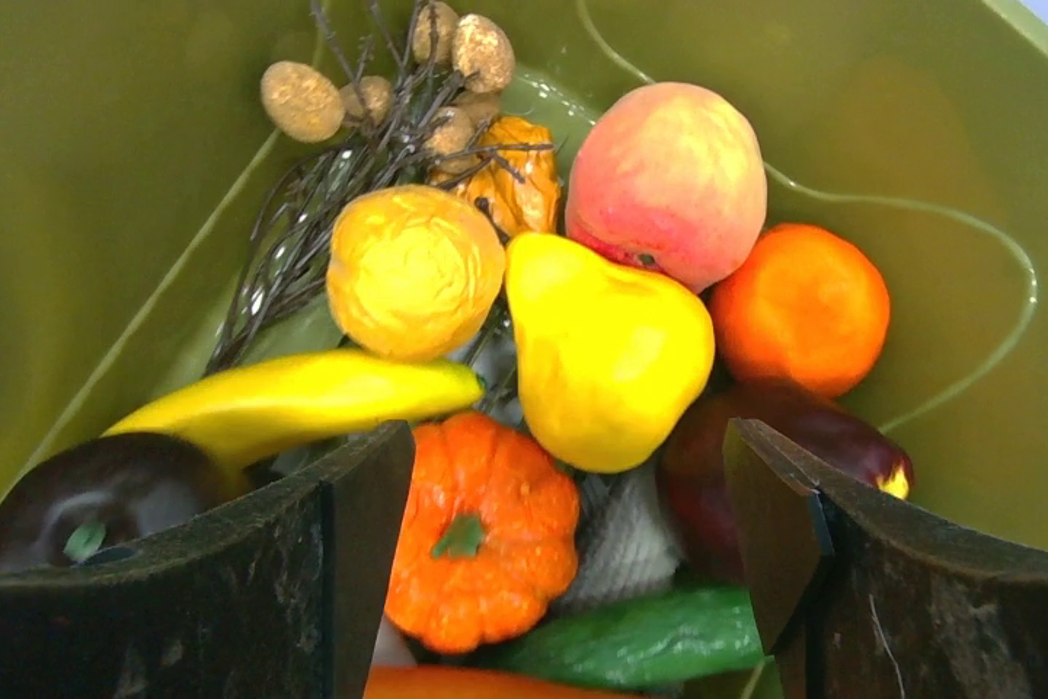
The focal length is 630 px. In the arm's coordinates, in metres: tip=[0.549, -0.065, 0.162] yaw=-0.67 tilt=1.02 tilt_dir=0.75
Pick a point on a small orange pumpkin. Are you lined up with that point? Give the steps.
Small orange pumpkin: pixel (483, 564)
Spot straight below the gripper: (524, 431)
Gap right in the image ≈ -0.014 m
Gap up in the image ≈ -0.042 m
Image right, in the arm's axes = (cos(yaw), sin(yaw)) = (cos(-0.67), sin(-0.67)) = (0.784, -0.621)
Image up, in the arm's axes = (-sin(yaw), cos(yaw)) = (0.621, 0.784)
Move = gap right × image right + gap up × image up = -0.014 × (0.784, -0.621) + (-0.042) × (0.621, 0.784) = (-0.037, -0.024) m
New position = tip + move = (0.549, -0.065) + (-0.037, -0.024) = (0.512, -0.089) m
Distance to move = √((-0.037)² + (-0.024)²) = 0.044 m
Lined up (within 0.02 m)? 0.044 ≥ 0.02, so no
